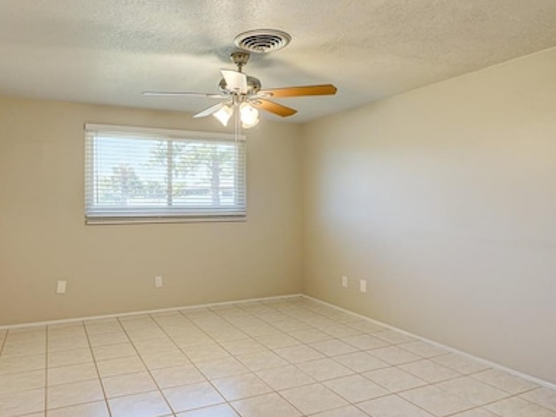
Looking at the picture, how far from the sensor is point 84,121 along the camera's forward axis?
4.22 m

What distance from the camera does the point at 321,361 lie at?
3.39 metres

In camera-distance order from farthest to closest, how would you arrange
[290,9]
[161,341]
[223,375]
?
[161,341]
[223,375]
[290,9]

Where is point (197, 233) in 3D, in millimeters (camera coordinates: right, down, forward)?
(-966, 287, 4859)

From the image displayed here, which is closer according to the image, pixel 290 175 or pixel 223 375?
pixel 223 375

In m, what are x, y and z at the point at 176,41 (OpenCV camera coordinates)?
(-0.65, -1.07, 2.61)

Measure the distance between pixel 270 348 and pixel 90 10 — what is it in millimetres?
2872

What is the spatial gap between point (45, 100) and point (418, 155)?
368cm

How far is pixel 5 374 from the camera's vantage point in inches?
114

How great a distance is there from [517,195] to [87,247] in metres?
3.92

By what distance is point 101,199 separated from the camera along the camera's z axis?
432cm

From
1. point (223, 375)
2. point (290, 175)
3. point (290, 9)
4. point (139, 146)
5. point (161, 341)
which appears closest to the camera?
point (290, 9)

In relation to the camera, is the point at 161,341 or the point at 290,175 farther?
the point at 290,175

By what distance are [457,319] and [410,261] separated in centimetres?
64

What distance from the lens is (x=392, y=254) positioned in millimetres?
4278

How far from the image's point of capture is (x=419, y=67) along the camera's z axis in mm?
3319

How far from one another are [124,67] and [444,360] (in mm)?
3409

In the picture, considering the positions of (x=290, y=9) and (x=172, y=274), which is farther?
(x=172, y=274)

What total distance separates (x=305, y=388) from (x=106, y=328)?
7.28 ft

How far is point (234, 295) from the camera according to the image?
5.13 meters

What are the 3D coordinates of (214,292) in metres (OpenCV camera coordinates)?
(-0.78, 1.00, 4.99)

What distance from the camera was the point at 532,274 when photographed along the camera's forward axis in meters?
3.14

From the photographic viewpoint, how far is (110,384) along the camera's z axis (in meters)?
2.82
